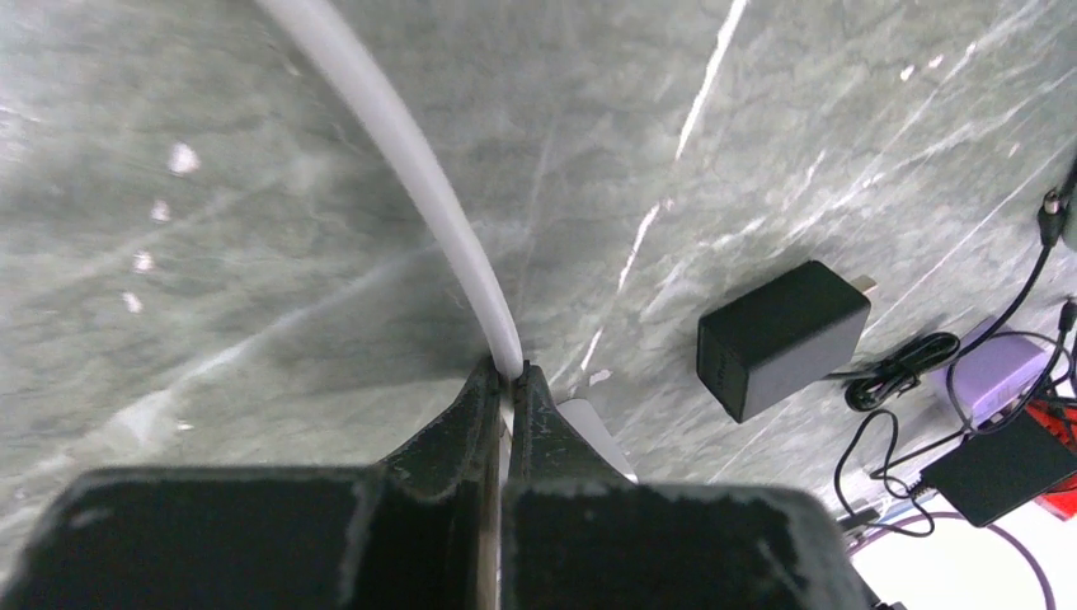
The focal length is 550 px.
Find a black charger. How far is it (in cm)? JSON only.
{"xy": [775, 339], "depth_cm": 16.8}
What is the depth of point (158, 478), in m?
0.03
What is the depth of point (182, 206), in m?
0.09
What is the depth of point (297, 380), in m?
0.12
